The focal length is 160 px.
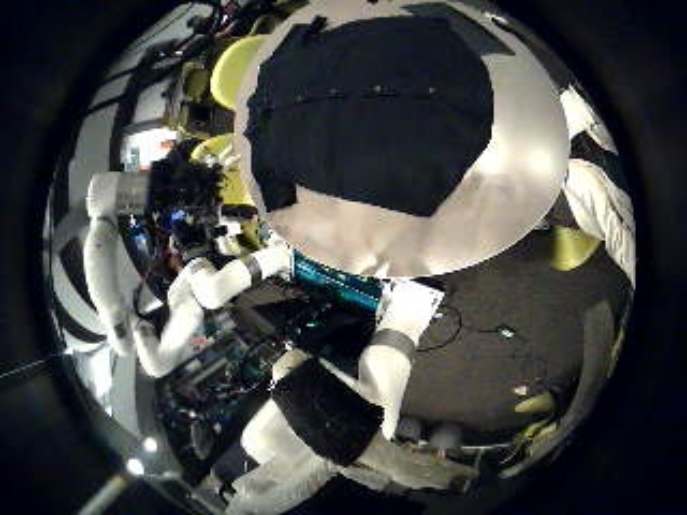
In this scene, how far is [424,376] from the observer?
1283mm

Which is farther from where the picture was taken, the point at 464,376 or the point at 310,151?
the point at 464,376

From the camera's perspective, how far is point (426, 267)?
271mm

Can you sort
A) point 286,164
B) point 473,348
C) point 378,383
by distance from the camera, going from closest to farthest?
point 378,383 < point 286,164 < point 473,348

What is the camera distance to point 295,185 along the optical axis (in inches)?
14.71

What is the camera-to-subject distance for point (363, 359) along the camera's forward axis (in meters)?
0.249

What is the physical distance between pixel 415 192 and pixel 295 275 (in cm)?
48.8

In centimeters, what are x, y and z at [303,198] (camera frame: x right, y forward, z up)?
(-8.3, 37.4, 13.2)

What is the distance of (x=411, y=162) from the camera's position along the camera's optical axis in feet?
0.732

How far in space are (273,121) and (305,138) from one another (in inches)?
5.32

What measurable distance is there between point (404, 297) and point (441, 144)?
0.316 metres

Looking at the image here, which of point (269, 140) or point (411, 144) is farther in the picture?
point (269, 140)

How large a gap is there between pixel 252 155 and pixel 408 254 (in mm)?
512

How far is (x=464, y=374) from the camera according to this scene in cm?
100.7

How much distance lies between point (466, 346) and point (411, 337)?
49.73 inches

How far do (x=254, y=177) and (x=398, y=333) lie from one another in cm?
55.7

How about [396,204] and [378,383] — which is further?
[396,204]

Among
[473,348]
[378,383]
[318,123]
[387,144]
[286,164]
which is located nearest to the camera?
[378,383]

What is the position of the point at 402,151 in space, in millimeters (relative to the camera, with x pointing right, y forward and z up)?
(103, 224, 165)

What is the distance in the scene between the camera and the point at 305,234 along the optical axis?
1.339 feet

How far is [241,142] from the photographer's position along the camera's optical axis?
0.440 meters

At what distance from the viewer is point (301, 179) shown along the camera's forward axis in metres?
0.344

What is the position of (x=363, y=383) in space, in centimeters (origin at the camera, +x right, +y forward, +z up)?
(3.9, 20.4, -19.8)
